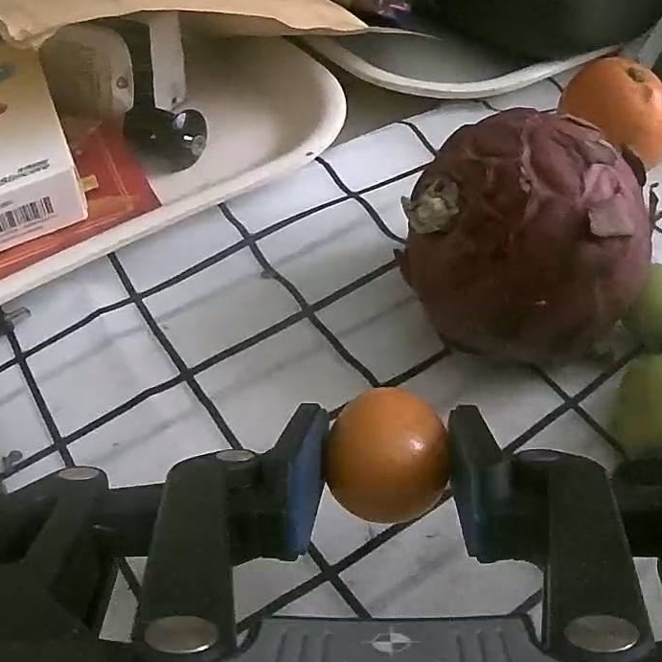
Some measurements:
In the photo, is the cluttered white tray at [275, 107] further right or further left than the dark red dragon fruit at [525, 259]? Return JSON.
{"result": "left"}
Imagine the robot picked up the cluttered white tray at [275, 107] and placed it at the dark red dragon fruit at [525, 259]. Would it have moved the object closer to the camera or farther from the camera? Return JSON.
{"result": "closer"}
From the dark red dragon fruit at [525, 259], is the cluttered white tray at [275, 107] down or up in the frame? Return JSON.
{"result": "up"}
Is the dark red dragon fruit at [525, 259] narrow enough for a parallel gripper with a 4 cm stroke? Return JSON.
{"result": false}
